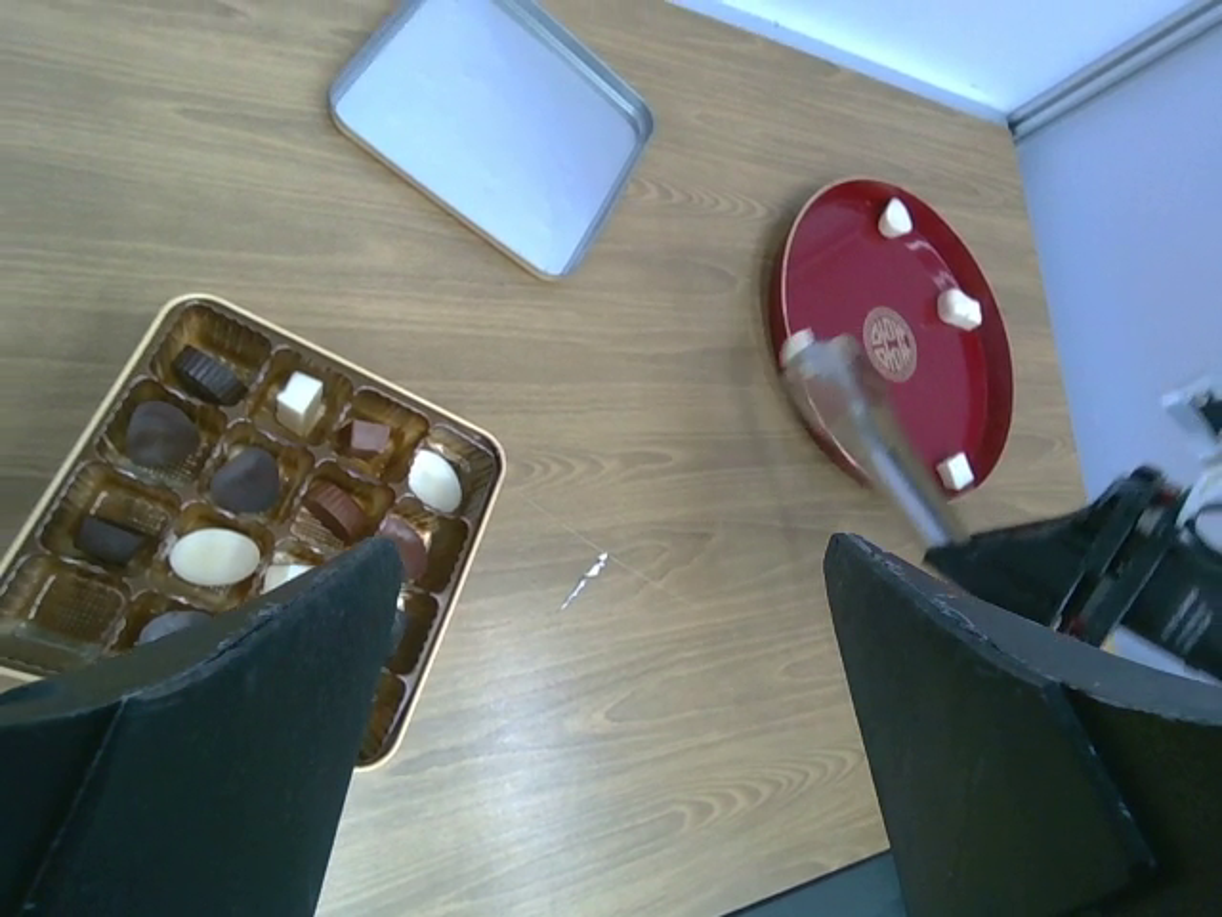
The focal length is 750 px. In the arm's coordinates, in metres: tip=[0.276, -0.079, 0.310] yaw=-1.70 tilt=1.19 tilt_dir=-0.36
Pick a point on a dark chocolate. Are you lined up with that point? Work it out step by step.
Dark chocolate: pixel (243, 482)
Spot straight below the gripper: (347, 615)
Offset right in the picture ≈ -0.058 m
Offset up in the picture ≈ 0.062 m
Picture right, in the arm's axes = (cos(yaw), sin(yaw)) = (cos(-1.70), sin(-1.70)) = (-0.129, -0.992)
Picture up, in the arm's axes = (-sin(yaw), cos(yaw)) = (0.992, -0.129)
Move = offset right · picture right + offset up · picture up = -0.058 · (-0.129, -0.992) + 0.062 · (0.992, -0.129) = (0.069, 0.050) m
Target = tip + move = (0.276, -0.079) + (0.069, 0.050) = (0.345, -0.029) m
Distance to move = √(0.069² + 0.050²) = 0.085 m
Lined up (within 0.02 m)? 0.085 ≥ 0.02, so no
